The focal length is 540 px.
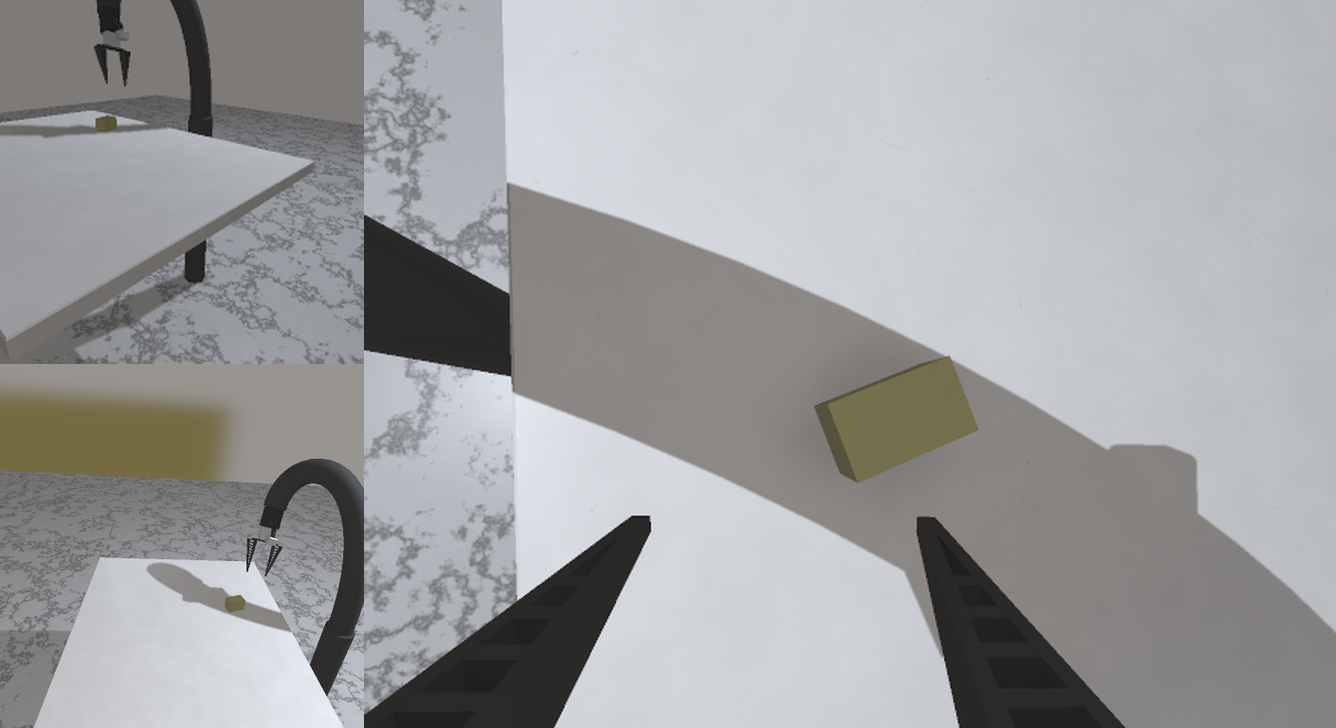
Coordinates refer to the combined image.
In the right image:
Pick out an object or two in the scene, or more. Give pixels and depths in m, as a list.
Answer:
- block [896,418]: 0.232 m

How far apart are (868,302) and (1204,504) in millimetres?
225

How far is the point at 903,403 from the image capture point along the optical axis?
233 millimetres

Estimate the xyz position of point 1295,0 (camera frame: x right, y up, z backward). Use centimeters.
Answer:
(29.8, 24.3, -35.9)

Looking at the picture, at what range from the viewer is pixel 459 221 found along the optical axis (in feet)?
2.854

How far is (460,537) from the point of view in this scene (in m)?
0.828

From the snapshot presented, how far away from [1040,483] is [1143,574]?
79mm

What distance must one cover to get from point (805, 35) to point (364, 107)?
975 mm

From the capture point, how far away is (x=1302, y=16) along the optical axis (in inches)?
14.14

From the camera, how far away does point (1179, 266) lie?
0.319 metres

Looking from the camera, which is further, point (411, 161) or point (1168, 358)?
point (411, 161)

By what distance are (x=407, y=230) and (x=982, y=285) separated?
3.190 ft

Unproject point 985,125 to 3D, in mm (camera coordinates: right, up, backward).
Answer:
(76, 133, -300)

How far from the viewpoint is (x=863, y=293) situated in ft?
0.904

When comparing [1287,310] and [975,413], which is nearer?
[975,413]

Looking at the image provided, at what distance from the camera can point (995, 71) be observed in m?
0.305

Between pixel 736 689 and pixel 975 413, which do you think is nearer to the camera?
pixel 736 689

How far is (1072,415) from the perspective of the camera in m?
0.294
